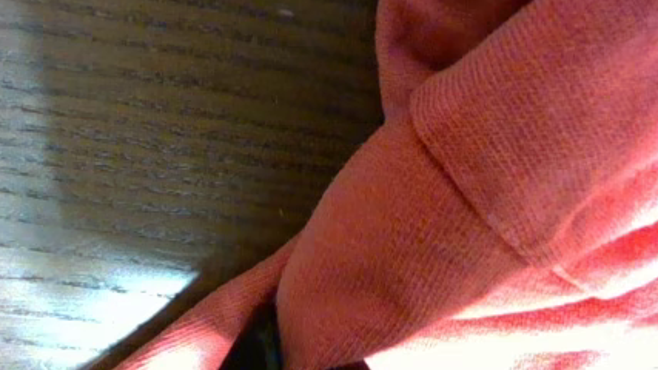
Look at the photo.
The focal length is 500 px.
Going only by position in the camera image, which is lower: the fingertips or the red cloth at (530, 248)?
the fingertips
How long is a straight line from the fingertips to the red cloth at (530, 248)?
around 1.8 inches
